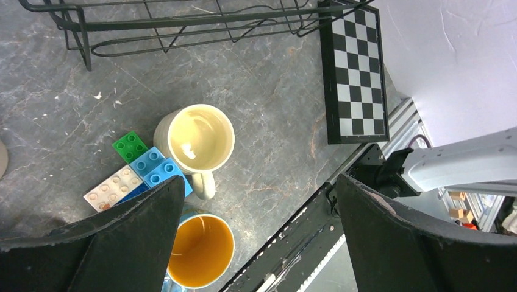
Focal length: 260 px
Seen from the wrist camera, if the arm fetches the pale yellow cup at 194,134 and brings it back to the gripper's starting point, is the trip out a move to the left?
Yes.
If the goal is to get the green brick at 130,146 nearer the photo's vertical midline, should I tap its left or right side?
Left.
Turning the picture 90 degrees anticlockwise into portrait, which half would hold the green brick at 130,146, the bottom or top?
Bottom.
